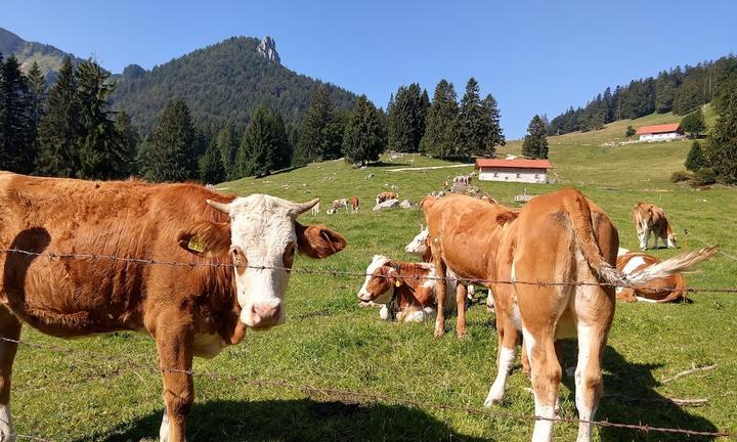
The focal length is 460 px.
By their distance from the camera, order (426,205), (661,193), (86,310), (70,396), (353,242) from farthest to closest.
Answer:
(661,193)
(353,242)
(426,205)
(70,396)
(86,310)

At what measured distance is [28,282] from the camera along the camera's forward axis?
433 cm

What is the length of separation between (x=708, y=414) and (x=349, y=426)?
4.31 metres

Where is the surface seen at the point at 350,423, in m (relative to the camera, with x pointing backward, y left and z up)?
(-5.04, 0.20, -2.21)

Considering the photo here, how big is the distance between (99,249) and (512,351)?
470 centimetres

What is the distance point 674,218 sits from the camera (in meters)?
29.1

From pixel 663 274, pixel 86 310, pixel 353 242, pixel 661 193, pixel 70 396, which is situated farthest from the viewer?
pixel 661 193

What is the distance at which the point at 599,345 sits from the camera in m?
3.98

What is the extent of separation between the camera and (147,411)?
556 cm

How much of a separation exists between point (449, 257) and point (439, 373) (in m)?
2.38

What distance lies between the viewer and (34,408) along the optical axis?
5.65 metres

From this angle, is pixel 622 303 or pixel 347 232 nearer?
pixel 622 303

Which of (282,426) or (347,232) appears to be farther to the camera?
(347,232)

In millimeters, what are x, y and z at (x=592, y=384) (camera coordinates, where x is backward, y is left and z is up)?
(-3902, -1892, -1381)

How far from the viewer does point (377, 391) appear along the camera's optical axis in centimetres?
588

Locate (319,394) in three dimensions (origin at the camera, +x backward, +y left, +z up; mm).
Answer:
(-5848, 616, -2199)

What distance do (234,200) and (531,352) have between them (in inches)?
123

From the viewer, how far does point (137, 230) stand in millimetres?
4418

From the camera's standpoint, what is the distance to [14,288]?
14.4 ft

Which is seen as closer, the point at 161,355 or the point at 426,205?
the point at 161,355

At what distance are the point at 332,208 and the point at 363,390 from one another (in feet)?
94.6

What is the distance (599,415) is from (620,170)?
2878 inches

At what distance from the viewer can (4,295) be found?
14.6 ft
